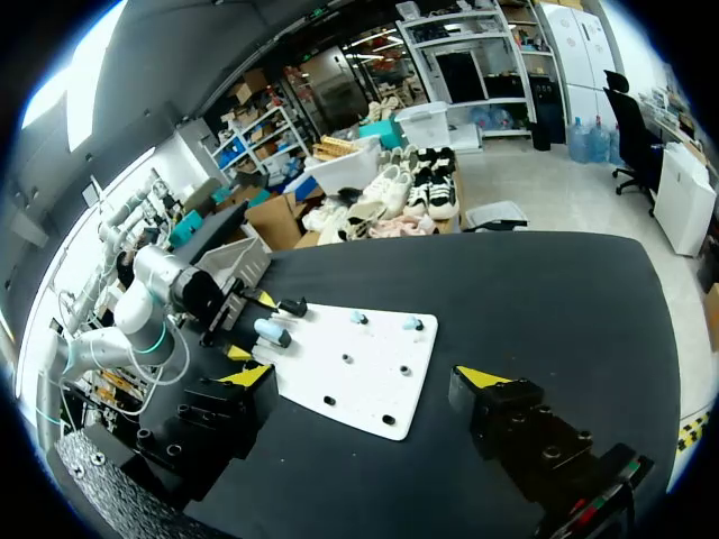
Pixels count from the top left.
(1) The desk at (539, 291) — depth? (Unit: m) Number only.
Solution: 0.249
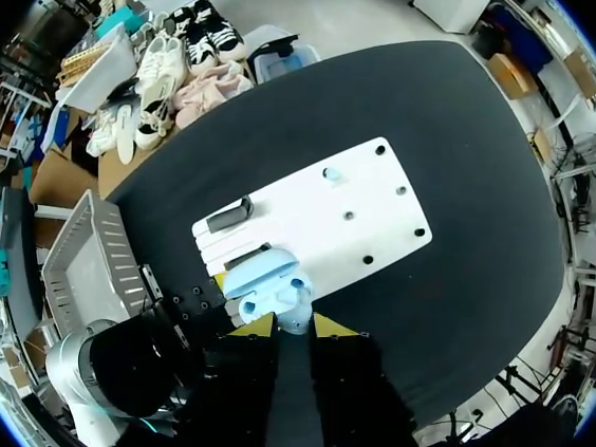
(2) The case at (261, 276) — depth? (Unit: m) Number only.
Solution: 0.121
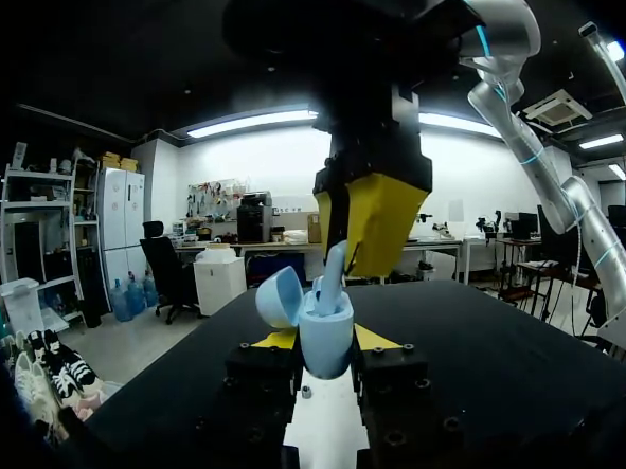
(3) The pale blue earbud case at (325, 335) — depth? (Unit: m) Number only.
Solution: 0.084
